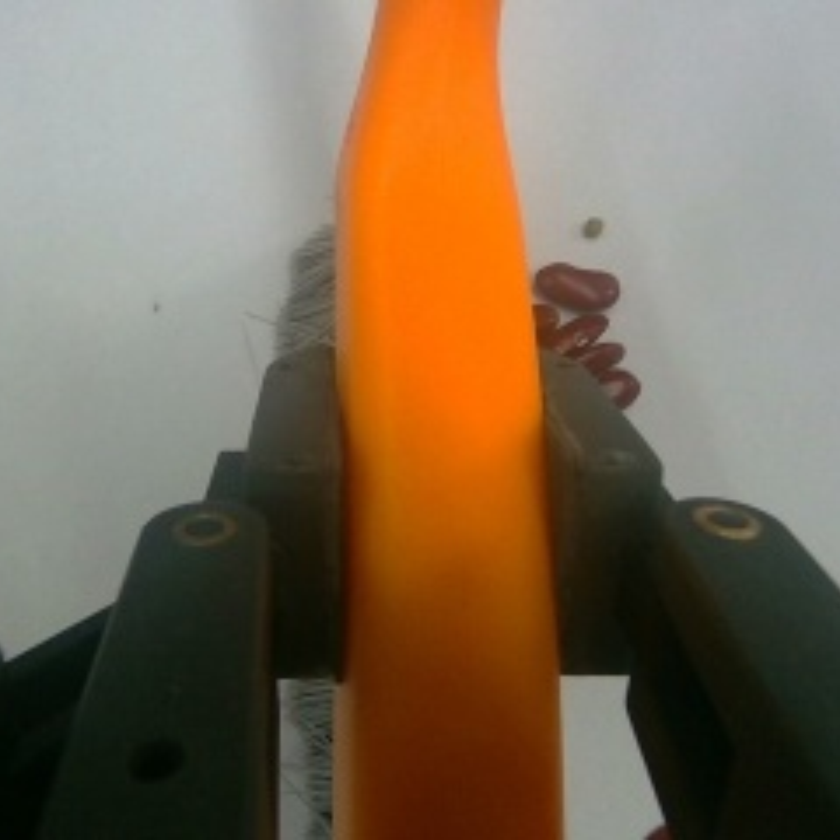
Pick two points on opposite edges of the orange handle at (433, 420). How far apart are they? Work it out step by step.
Real size ≈ 2.2 cm
Edges: (344, 420), (540, 420)
Apparent size = 540 - 344 = 196 px
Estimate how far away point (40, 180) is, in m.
0.163
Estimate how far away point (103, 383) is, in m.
0.153
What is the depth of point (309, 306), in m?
0.155
